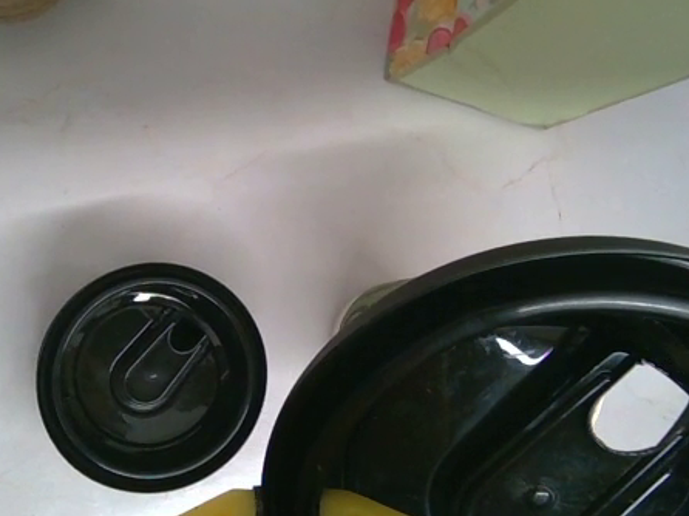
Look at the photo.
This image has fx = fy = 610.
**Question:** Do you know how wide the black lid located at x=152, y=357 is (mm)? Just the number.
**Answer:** 90

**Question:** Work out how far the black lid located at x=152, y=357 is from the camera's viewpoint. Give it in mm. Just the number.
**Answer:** 251

